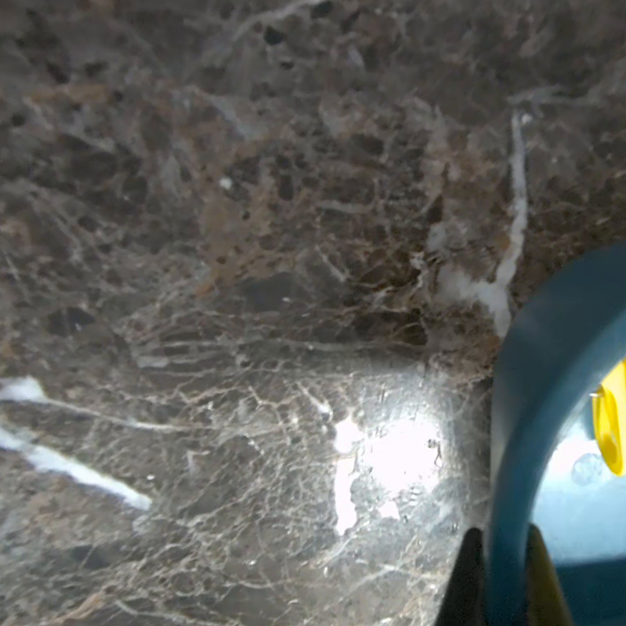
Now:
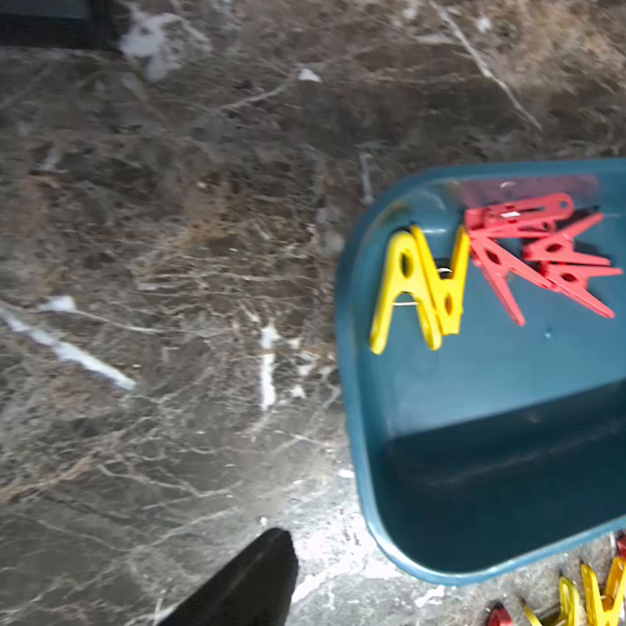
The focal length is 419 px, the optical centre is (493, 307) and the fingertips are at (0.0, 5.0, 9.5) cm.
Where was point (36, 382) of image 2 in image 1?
[10, 500]
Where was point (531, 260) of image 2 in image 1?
out of view
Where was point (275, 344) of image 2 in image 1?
[356, 446]
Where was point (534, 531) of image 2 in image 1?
out of view
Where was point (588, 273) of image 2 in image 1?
out of view
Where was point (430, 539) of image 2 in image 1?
out of view
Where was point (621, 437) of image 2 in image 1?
out of view
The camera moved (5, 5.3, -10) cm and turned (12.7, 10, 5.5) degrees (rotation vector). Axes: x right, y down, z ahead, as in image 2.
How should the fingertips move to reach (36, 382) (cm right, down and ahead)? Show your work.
In image 1: (10, 500)
Lens distortion: small
Corrected for the turn = (10, 500) rotated by (-12.7, -10, -5.5) degrees = (-302, 795)
Disparity in y = 795 − 382 = 413 px
Pixels from centre = 795 − 307 = 488 px
Depth = (focal length × move down − pixels from centre × move ahead) / disparity = (419 × 5.3 − 488 × (-10)) / 413 = (2220.7 − (-4880)) / 413 = 7100.7 / 413 = 17.2 cm
Right of the camera ≈ -18.8 cm
Down from the camera ≈ 2.9 cm
Offset = (right, down, depth) − fingertips = (-18.8, 2.9, 17.2) − (0.0, 5.0, 9.5) = (-18.8, -2.1, 7.7) cm
Between the fingers? no
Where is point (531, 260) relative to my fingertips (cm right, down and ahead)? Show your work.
In image 1: out of view, so can't triangulate
Estimated depth ≈ 24.3 cm
Right of the camera ≈ 2.2 cm
Down from the camera ≈ -2.5 cm
Offset = (right, down, depth) − fingertips = (2.2, -2.5, 24.3) − (0.0, 5.0, 9.5) = (2.2, -7.5, 14.8) cm
Between the fingers? no
